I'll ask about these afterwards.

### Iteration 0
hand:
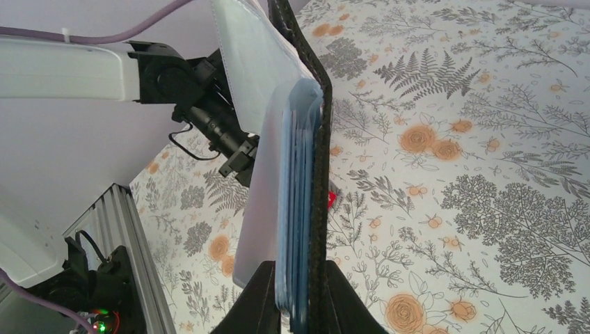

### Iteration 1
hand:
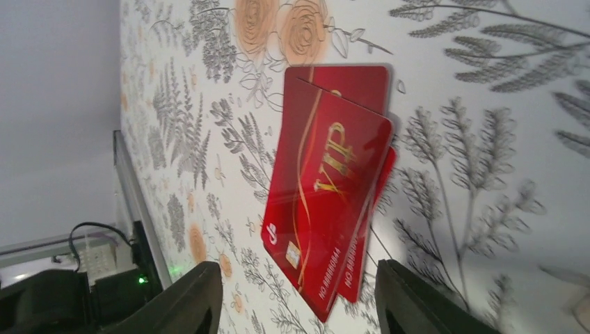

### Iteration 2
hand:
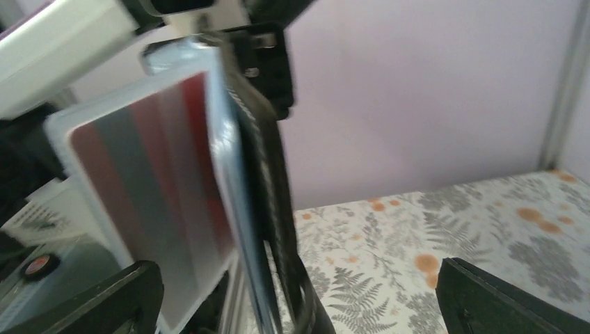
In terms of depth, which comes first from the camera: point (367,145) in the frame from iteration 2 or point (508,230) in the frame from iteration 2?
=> point (508,230) in the frame from iteration 2
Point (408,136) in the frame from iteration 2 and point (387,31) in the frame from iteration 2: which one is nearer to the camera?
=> point (387,31) in the frame from iteration 2
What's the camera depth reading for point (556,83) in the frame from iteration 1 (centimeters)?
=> about 6.1 cm
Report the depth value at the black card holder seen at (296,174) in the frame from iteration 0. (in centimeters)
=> about 7.2 cm
